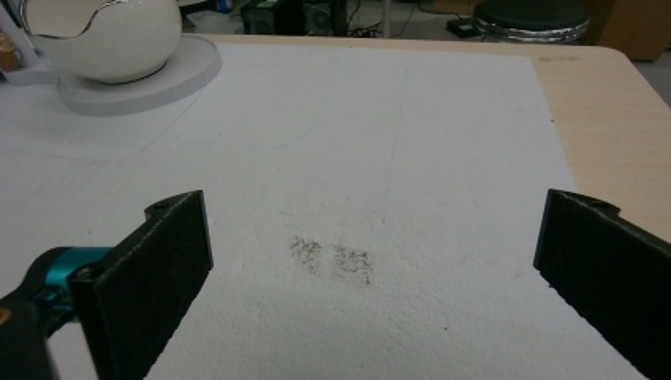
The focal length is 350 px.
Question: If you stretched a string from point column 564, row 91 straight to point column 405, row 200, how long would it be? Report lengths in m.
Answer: 0.238m

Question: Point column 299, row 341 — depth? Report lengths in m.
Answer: 0.165m

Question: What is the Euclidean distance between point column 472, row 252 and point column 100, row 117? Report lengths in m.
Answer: 0.344m

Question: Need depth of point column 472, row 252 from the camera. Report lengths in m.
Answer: 0.195m

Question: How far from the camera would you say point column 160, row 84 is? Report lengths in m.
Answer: 0.337m

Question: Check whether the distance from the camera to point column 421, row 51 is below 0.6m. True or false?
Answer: true

